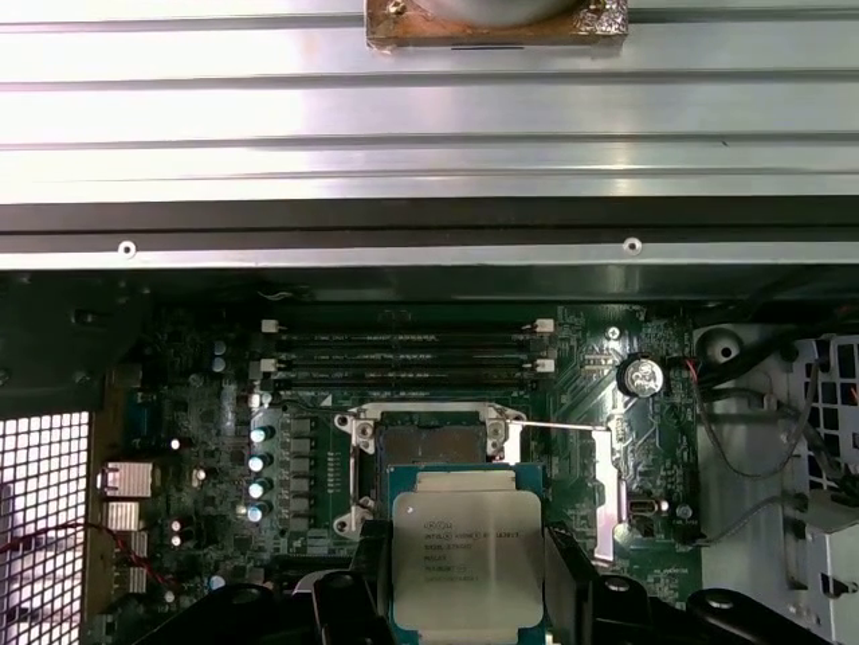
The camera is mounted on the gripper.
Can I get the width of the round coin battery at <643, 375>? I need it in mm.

About 25 millimeters

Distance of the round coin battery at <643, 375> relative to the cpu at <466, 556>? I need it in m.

About 0.172 meters

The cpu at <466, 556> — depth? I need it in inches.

About 5.9 inches

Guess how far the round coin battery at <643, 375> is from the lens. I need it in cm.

About 28.1 centimeters

